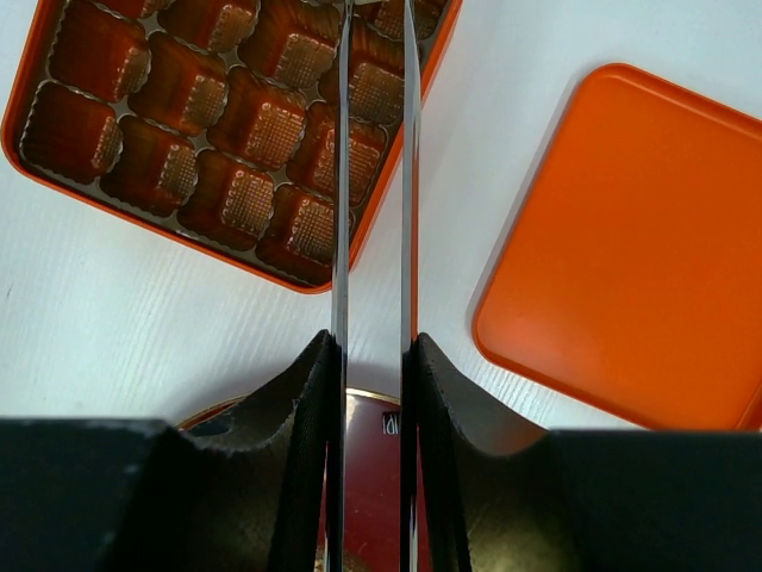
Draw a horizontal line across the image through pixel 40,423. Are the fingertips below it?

no

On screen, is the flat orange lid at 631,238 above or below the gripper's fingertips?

above

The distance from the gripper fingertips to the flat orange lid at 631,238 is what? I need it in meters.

0.202

